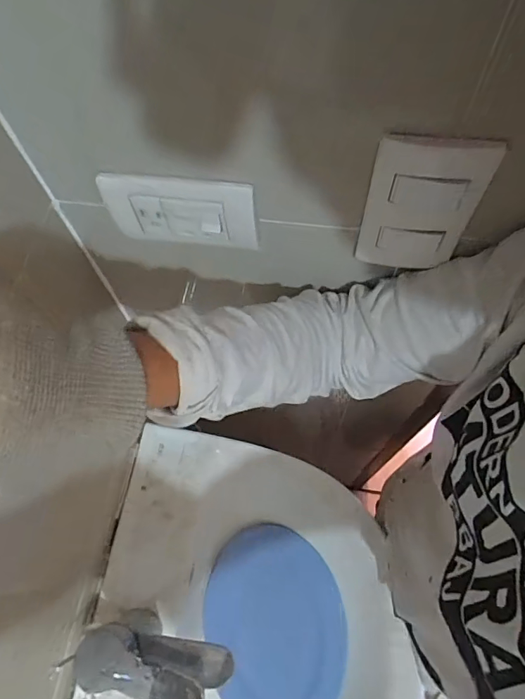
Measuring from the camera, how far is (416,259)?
1.141 feet

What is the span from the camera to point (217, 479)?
0.61 meters

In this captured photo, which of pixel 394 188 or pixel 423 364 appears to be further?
pixel 423 364

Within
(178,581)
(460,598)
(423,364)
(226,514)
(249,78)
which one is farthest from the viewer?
(226,514)

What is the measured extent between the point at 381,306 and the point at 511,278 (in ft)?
0.31

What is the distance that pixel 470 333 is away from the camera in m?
0.31

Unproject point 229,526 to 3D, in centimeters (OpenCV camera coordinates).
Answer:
(-4.6, 24.8, 65.2)

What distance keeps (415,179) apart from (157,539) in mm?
506

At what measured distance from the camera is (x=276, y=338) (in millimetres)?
331

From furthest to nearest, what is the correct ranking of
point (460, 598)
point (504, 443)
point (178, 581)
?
point (178, 581), point (460, 598), point (504, 443)

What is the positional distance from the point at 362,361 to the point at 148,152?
0.22 meters

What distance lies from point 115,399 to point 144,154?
17.4 cm

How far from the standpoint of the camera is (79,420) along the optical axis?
21.6 centimetres

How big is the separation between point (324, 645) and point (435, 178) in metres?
0.66

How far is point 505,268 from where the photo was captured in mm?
296

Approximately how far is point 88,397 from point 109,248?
0.23 meters

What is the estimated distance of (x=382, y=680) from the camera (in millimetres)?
548

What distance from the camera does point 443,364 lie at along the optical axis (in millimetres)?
340

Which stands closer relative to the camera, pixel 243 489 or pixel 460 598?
pixel 460 598

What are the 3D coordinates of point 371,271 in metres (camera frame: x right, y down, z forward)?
(0.090, -0.064, 0.384)

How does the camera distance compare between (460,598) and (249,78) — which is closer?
(249,78)

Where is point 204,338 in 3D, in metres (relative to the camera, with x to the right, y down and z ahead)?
(-0.036, -0.007, 0.285)

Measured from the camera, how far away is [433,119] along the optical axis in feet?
0.85
